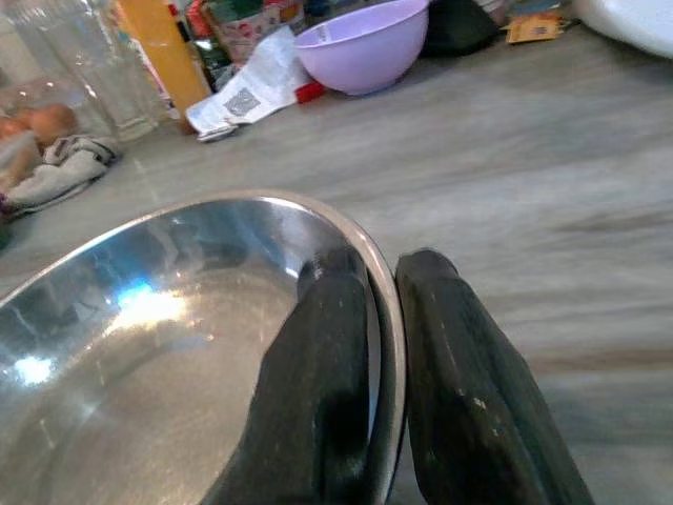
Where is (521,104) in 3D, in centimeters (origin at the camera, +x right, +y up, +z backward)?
(13.4, 10.3, -31.1)

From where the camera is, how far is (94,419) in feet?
0.51

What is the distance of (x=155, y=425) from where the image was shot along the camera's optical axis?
14.4 cm

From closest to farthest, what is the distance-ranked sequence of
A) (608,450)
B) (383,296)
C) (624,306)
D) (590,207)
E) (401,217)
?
(383,296), (608,450), (624,306), (590,207), (401,217)

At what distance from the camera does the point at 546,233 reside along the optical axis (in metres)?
0.19

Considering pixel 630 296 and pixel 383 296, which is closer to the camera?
pixel 383 296

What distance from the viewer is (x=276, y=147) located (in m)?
0.39

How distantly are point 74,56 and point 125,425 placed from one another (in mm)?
574

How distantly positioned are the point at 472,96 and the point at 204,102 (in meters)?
0.30

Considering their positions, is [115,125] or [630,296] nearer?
[630,296]

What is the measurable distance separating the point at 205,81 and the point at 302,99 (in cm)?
12.6

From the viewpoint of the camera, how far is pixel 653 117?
24.6 cm

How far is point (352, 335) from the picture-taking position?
0.07 meters

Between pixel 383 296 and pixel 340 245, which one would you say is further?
pixel 340 245

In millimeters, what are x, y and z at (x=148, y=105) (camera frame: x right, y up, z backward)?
(-265, 198, -602)

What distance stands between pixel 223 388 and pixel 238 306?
3.4 centimetres

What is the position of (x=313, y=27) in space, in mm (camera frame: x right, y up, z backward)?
(-25, 242, -474)

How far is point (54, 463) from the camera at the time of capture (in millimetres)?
144

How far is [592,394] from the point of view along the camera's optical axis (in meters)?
0.13

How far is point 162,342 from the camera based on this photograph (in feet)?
0.57

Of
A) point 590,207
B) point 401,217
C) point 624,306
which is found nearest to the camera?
point 624,306

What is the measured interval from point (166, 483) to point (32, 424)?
67mm

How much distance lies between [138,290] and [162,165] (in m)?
0.29
